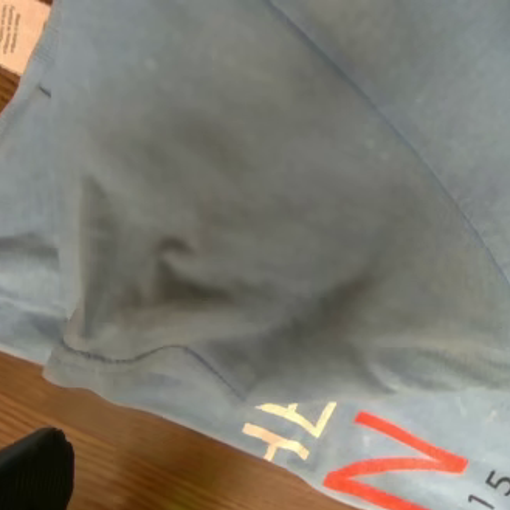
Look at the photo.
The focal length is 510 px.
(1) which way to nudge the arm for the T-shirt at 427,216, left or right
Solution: right
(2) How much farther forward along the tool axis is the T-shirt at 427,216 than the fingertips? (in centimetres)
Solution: 9.9
